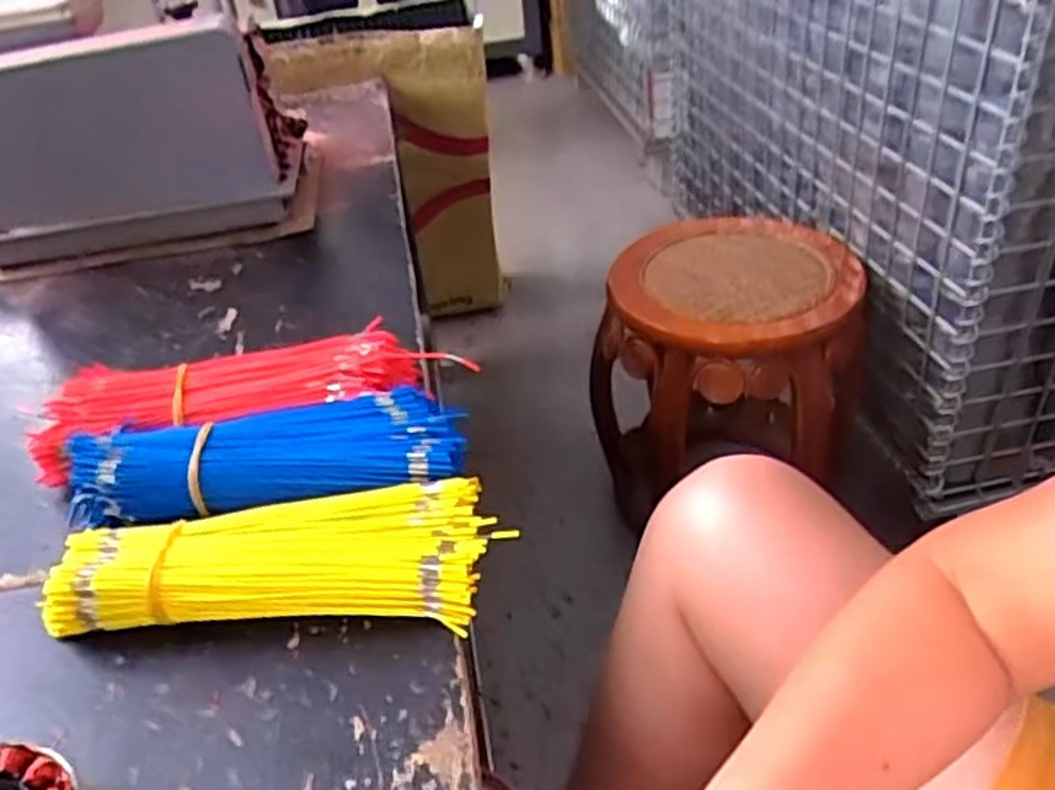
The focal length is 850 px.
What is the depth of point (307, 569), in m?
0.479
